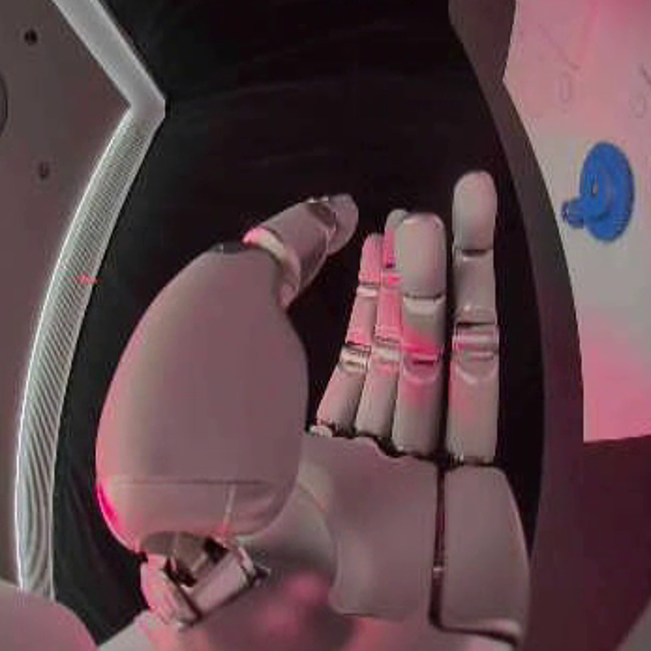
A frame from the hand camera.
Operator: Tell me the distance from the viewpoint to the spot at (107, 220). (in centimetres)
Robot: 100.6
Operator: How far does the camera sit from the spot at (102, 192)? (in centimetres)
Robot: 97.6
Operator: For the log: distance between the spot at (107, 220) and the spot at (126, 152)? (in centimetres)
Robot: 39.5
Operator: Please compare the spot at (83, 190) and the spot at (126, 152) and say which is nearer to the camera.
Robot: spot at (83, 190)
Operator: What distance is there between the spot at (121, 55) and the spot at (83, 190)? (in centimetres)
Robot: 93.1
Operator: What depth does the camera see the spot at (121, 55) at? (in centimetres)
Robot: 96.4
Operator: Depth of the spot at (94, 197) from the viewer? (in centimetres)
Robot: 94.2
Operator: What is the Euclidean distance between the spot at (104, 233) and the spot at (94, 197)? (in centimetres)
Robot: 18.4
